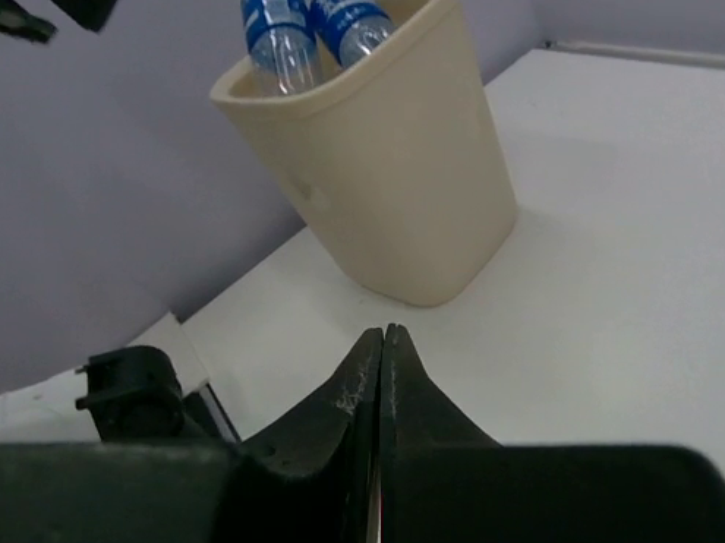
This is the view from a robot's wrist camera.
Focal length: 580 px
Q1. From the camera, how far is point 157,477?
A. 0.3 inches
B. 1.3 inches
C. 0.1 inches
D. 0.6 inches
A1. B

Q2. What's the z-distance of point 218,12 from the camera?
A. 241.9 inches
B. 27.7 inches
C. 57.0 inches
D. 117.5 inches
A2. B

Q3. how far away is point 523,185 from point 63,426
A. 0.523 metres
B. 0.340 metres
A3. A

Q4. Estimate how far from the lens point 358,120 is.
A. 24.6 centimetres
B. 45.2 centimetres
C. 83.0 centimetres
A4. B

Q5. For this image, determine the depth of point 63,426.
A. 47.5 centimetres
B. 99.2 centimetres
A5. A

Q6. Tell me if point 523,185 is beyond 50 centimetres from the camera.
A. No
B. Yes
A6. B

